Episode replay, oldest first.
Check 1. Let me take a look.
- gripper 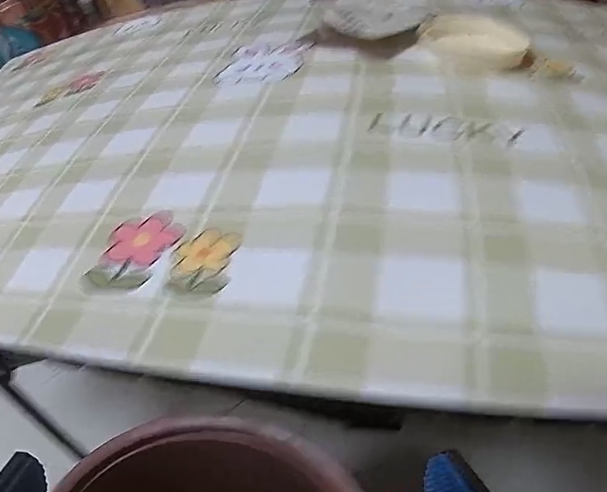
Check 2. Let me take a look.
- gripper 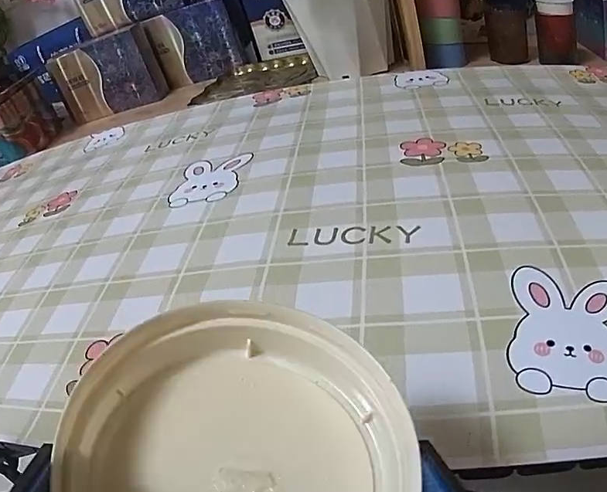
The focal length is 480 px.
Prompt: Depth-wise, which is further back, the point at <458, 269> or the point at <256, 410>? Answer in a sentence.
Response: I'd go with the point at <458, 269>.

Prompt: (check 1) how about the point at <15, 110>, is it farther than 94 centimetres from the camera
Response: No

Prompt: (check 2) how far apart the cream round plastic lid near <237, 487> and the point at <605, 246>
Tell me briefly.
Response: 28.8 centimetres or so.

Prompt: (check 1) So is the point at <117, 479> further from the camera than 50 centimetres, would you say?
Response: No

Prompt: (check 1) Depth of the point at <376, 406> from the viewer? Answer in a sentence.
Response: That's 15.7 centimetres.

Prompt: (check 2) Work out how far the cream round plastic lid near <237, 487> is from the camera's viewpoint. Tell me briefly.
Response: About 10.2 centimetres.

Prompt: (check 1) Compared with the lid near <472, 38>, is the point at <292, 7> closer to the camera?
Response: No

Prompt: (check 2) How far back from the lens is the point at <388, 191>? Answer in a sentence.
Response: It's about 37.3 centimetres away.

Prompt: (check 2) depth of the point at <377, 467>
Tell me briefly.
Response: 10.3 centimetres or so.

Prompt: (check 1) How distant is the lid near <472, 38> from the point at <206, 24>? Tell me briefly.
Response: About 30.4 centimetres apart.

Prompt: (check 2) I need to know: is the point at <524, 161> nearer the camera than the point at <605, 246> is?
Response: No

